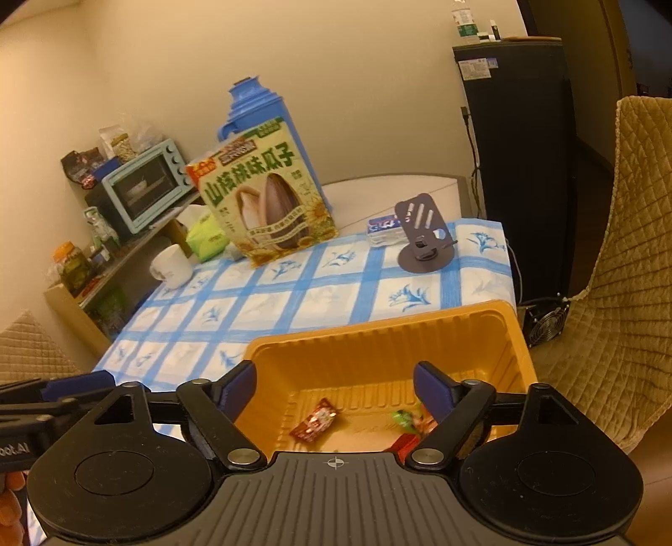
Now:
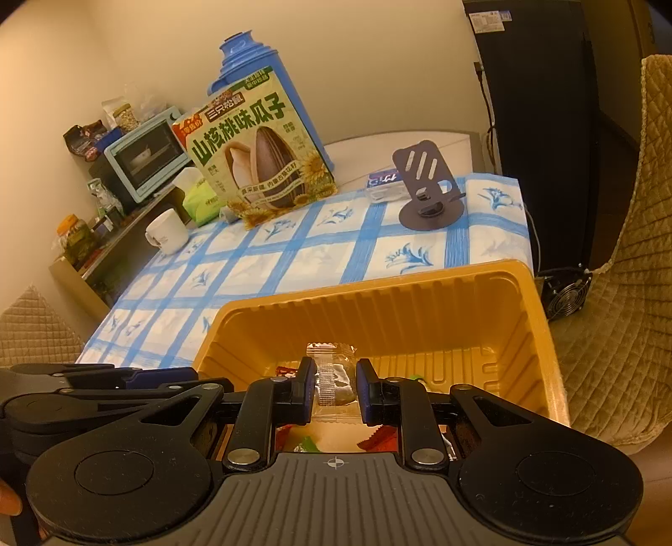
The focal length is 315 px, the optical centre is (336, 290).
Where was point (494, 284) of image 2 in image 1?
[485, 320]
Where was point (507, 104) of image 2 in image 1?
[491, 147]
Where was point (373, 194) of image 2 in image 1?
[373, 238]
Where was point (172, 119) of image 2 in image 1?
[169, 152]
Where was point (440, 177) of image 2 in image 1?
[435, 226]
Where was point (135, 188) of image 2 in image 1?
[132, 219]
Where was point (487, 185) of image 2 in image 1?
[474, 230]
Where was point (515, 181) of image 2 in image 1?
[499, 224]
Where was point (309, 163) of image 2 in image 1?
[313, 208]
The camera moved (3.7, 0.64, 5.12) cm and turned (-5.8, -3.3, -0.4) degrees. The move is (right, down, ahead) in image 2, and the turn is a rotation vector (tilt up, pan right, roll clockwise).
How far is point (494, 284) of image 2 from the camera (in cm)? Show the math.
Same point in image 1: (485, 320)
Lens distortion: too large to triangulate
Depth by eye: about 20.6 cm
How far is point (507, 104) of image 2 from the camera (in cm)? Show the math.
Same point in image 1: (491, 147)
Lens distortion: too large to triangulate
Depth by eye: about 57.3 cm
